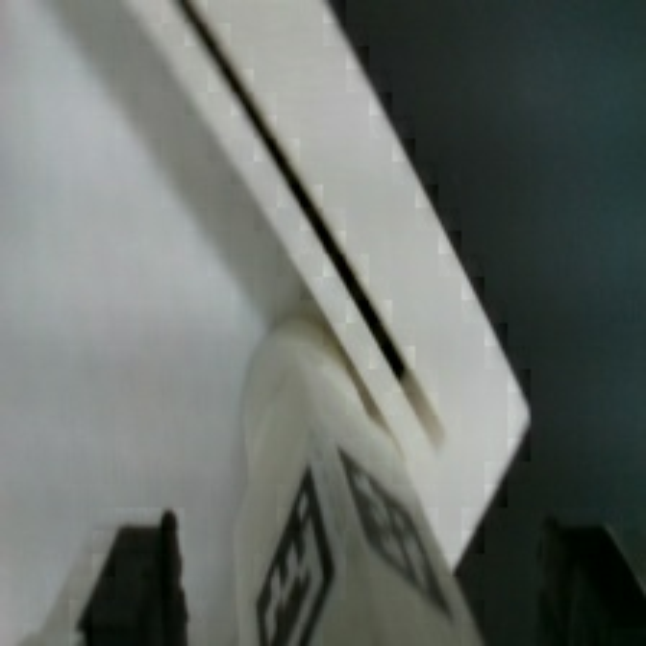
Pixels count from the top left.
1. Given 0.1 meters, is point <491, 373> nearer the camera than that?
no
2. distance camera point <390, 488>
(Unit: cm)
Around 8.4 centimeters.
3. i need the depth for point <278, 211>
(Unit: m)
Around 0.108 meters.
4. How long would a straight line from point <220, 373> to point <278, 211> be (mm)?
Just about 41 millimeters.
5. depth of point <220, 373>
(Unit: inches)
Somewhere near 5.3 inches.
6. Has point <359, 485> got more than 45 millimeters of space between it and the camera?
yes
